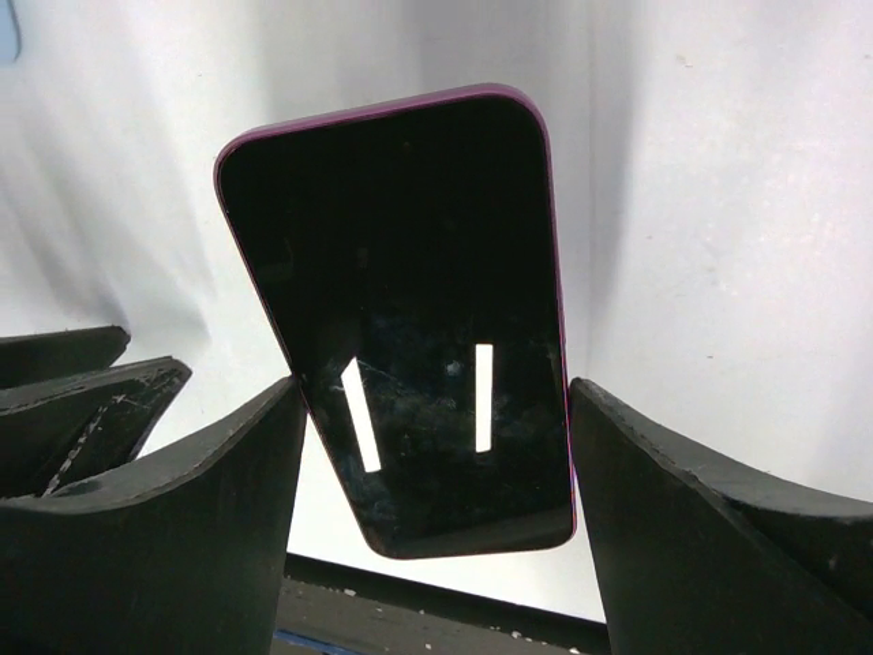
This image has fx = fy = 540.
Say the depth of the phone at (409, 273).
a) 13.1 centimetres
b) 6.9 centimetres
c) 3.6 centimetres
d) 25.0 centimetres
a
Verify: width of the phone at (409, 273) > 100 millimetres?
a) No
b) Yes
a
